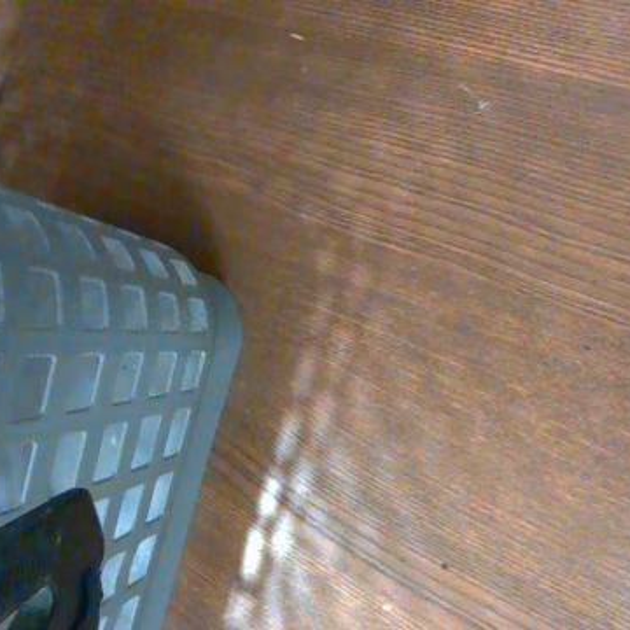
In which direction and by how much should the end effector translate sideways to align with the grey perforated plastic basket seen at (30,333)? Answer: Left 12.3 cm
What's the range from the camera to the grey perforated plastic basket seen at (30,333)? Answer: 19.7 cm
